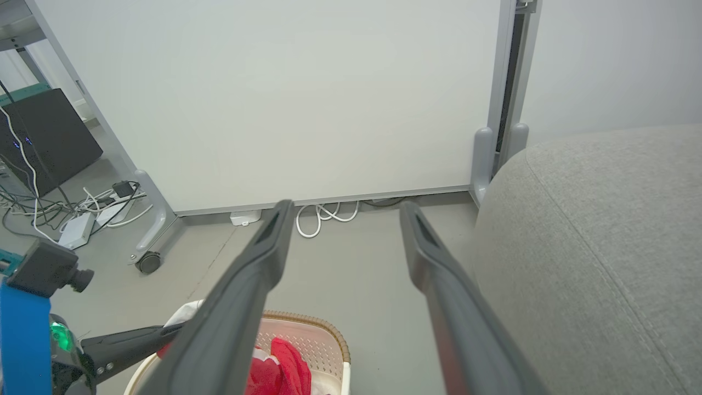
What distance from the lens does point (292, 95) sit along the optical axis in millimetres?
617

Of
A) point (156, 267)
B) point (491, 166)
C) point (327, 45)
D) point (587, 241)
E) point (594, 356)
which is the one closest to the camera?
point (594, 356)

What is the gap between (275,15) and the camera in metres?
0.524

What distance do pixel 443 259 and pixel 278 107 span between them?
63.6cm

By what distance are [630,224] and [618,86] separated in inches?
21.57

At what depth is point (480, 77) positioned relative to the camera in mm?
564

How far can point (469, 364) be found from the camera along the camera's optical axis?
5.5cm

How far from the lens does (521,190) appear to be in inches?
12.60

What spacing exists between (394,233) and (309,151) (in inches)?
12.53

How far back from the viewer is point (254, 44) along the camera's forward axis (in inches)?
21.97

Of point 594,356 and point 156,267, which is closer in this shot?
point 594,356

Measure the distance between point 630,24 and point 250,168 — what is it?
2.947ft

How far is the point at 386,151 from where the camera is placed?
68.5cm

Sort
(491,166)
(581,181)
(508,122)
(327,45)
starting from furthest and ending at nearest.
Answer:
(491,166)
(508,122)
(327,45)
(581,181)

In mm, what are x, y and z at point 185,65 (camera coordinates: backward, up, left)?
(-591, 295, 367)

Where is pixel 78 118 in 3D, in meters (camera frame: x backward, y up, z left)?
(-1.627, 0.492, 1.715)

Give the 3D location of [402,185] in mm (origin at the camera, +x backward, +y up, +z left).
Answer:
(-744, 30, -150)

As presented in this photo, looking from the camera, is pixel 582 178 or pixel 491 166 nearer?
pixel 582 178

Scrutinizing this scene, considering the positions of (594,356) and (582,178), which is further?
(582,178)

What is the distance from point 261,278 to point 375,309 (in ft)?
1.789

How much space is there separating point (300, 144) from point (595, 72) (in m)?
0.672

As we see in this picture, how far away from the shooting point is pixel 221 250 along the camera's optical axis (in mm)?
800

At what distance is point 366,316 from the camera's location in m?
0.561
